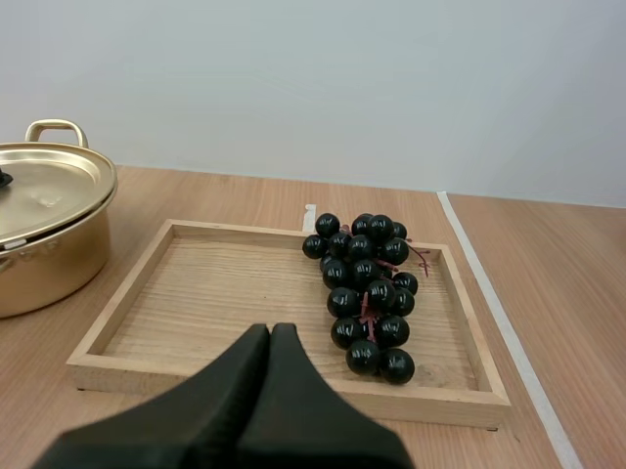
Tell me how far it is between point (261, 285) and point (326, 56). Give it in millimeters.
Straight line: 251mm.
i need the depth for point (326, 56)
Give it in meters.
Depth: 0.396m.
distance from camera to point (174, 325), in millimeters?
Around 270mm.
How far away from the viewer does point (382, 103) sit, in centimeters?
The camera is 42.2cm from point (382, 103).
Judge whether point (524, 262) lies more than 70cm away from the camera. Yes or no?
no
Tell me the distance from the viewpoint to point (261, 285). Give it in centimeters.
Approximately 30.9cm.
